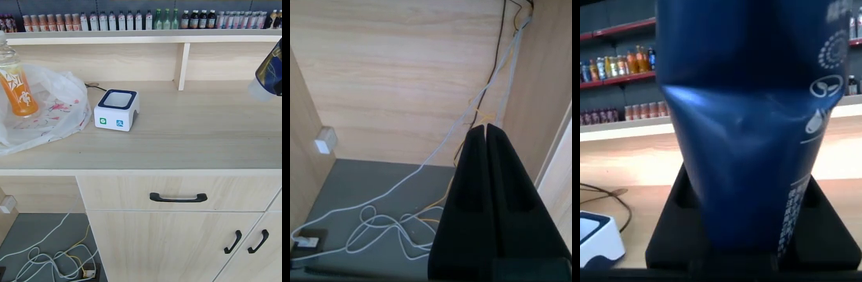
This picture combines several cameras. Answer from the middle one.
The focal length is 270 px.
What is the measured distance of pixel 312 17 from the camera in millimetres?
880

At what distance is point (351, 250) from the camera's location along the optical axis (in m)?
1.065

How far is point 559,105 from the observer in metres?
0.464

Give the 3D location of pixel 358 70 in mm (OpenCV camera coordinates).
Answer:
(-243, -241, 989)

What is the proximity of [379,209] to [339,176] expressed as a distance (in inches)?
10.10

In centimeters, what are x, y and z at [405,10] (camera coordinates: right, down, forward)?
(-7.0, -37.7, 81.6)

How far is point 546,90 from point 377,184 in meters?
0.892

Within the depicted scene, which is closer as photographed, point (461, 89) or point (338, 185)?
point (461, 89)

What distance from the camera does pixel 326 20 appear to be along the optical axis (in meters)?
0.881

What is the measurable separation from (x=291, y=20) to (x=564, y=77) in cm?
82.9

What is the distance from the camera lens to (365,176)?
4.157 ft

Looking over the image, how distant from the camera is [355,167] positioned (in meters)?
1.304

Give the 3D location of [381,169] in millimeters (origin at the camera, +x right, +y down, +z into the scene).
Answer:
(-221, 131, 1287)

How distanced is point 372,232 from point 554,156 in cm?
83.6

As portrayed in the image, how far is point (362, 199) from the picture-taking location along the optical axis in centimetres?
119.6

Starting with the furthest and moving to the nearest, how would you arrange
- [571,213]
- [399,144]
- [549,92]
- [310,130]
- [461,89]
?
[399,144] > [310,130] > [461,89] > [571,213] > [549,92]

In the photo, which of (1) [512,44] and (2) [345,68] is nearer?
(1) [512,44]

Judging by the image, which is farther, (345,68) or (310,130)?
(310,130)

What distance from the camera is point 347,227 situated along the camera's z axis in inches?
44.10

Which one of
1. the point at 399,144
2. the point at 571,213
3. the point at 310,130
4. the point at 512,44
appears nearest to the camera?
the point at 571,213

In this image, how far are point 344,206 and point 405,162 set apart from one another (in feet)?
1.031

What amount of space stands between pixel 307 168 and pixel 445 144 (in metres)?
0.543

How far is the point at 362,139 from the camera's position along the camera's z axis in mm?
1232
